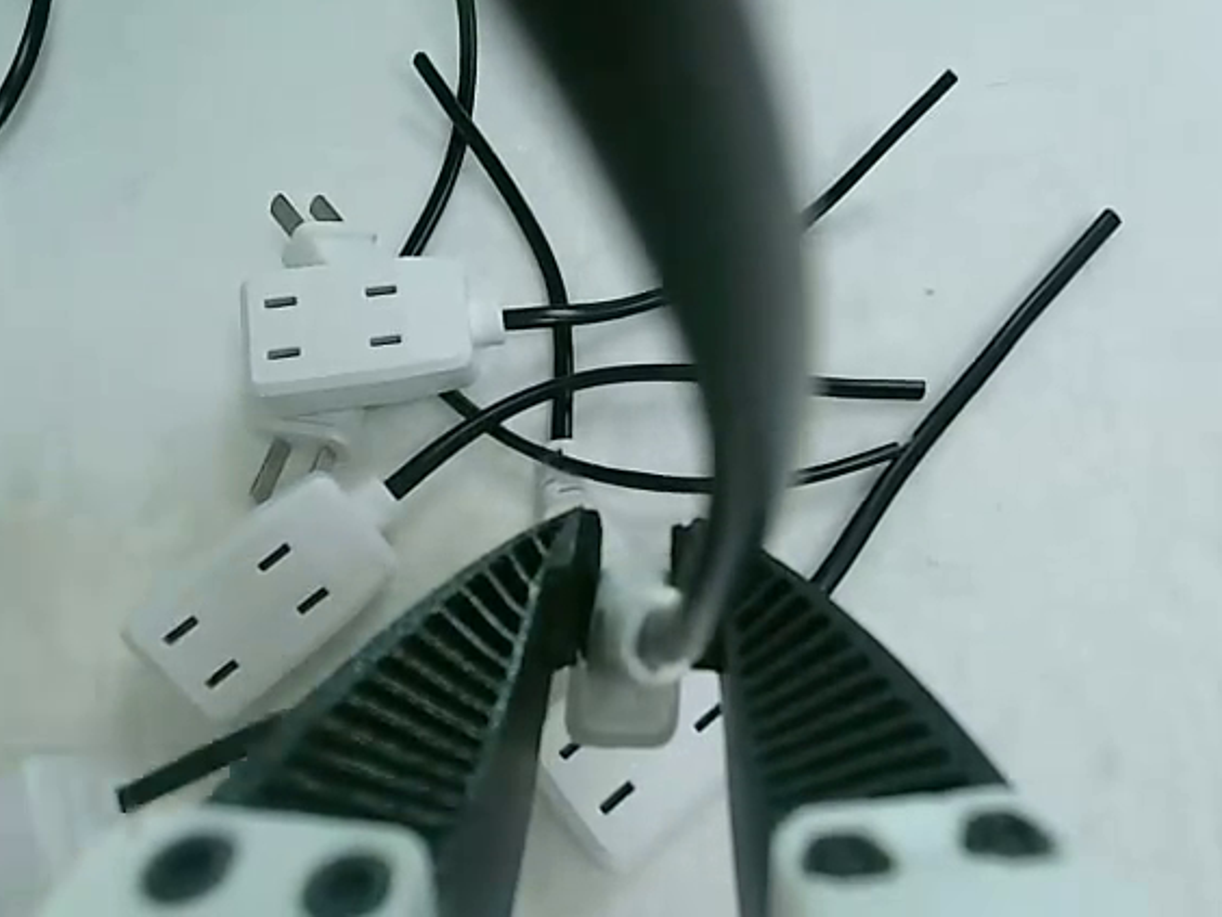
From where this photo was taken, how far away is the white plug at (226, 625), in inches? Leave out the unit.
7.7

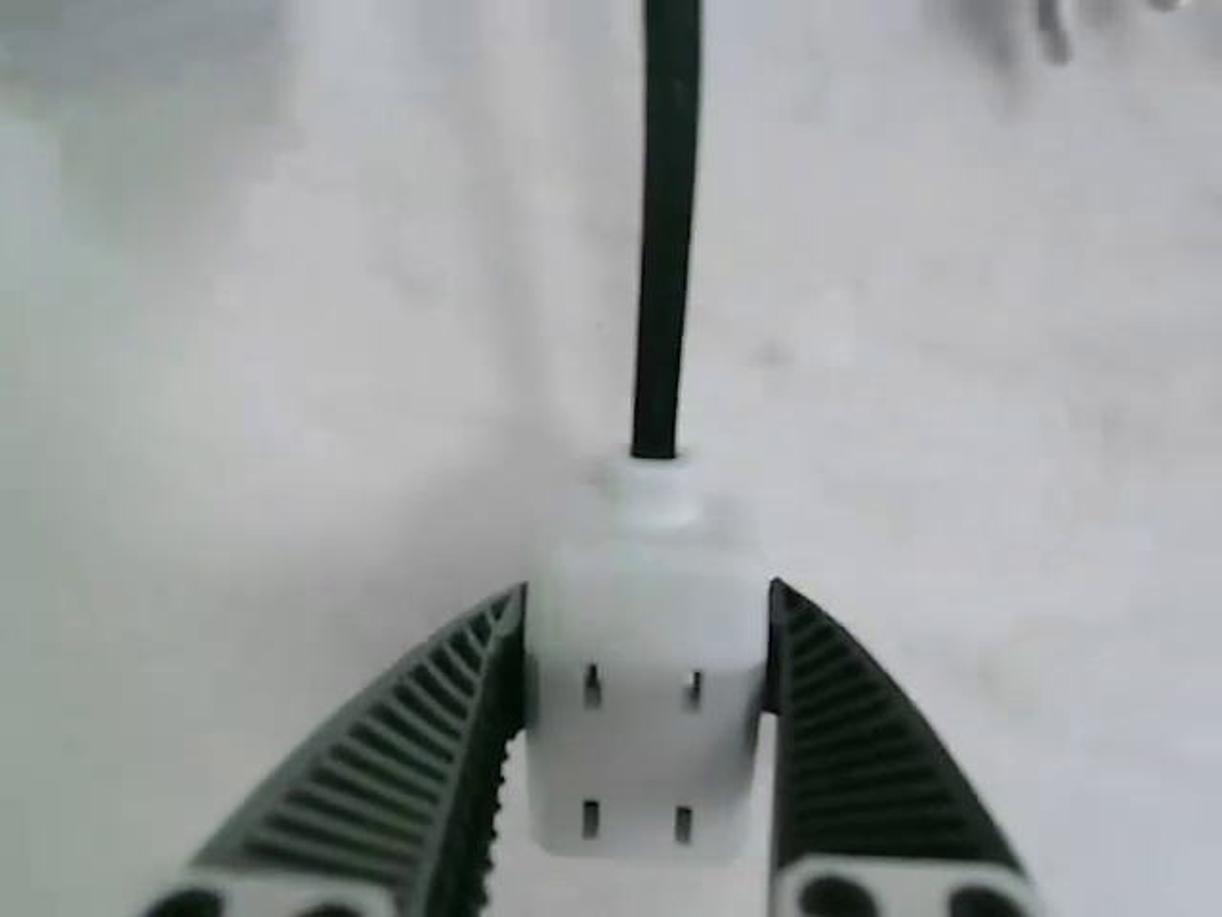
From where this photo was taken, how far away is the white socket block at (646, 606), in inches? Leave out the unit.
4.2

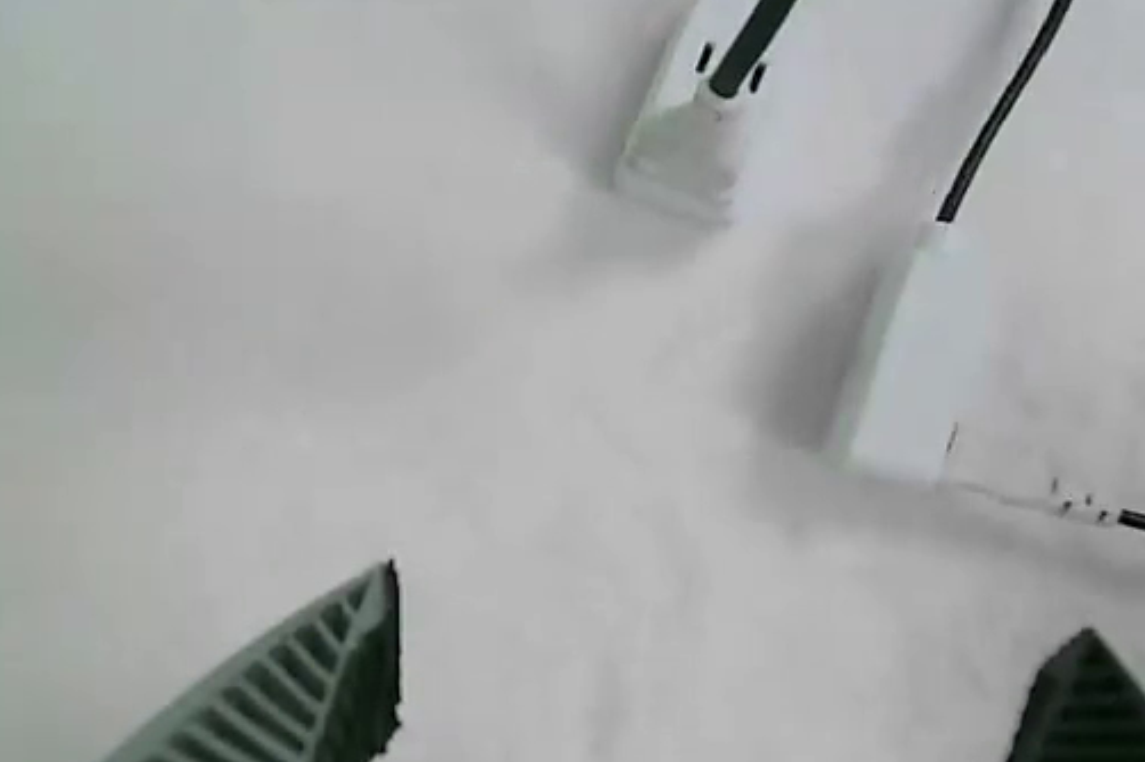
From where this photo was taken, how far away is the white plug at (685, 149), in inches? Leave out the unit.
8.0

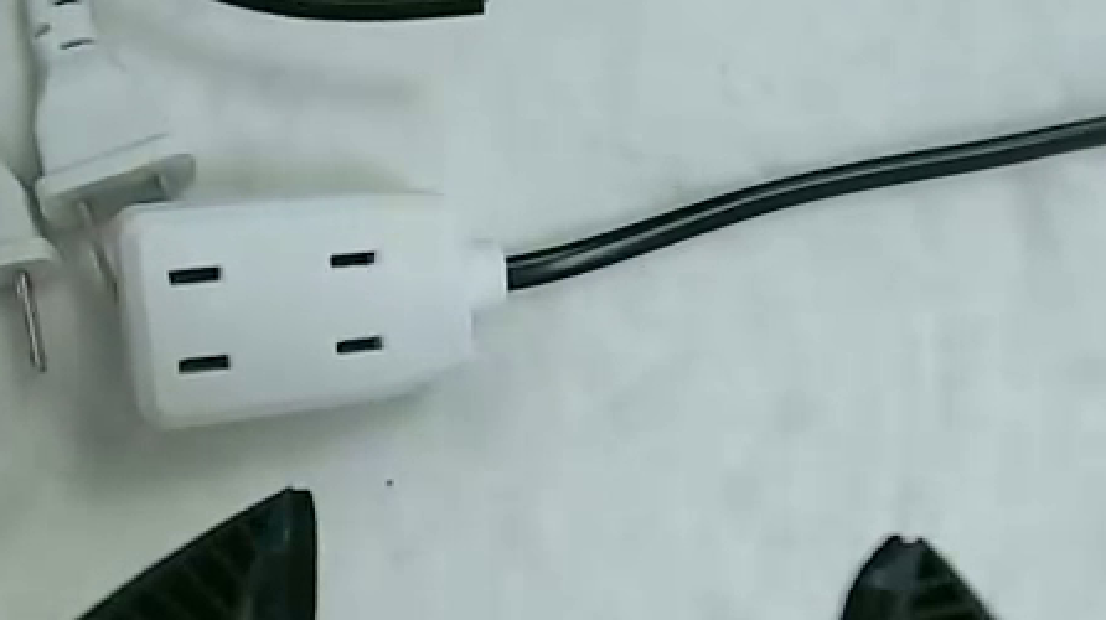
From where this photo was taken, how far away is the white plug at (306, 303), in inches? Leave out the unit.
6.2

